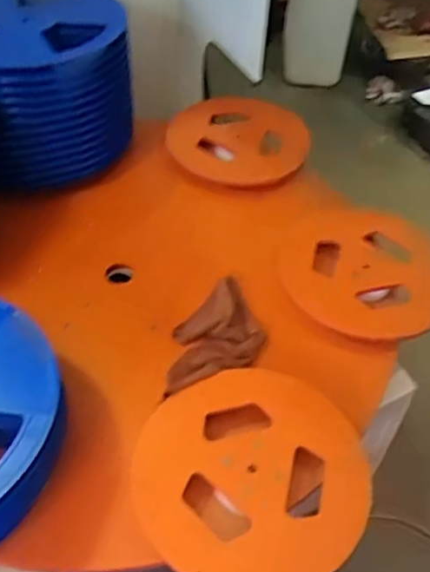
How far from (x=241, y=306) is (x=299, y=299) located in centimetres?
8.6

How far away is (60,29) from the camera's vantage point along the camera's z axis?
1024 mm

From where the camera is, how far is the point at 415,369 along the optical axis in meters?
1.591

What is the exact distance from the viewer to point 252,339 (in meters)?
0.903

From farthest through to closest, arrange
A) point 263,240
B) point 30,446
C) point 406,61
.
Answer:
point 406,61 > point 263,240 > point 30,446

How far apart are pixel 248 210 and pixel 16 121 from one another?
1.356ft

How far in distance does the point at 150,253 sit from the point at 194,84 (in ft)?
2.231

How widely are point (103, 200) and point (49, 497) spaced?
0.560 m

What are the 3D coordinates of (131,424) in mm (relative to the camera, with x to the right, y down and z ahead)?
(-110, 182, 849)

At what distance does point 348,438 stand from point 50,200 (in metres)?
0.664

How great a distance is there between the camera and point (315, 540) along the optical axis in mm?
698

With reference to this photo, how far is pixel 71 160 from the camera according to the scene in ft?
3.707

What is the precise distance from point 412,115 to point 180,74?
0.945 metres

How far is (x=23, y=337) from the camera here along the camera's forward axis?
781 millimetres

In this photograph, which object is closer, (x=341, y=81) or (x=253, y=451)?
(x=253, y=451)

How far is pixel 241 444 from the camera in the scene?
2.561ft

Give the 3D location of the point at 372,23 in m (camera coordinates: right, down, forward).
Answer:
(0.643, -1.077, 2.500)

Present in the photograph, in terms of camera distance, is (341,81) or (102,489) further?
(341,81)

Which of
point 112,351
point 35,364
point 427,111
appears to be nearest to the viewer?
point 35,364

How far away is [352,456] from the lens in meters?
0.784

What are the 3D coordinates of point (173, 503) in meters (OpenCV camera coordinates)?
(-0.047, 0.244, 0.724)

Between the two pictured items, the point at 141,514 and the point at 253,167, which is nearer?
the point at 141,514

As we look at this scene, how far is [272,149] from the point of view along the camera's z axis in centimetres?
119.3
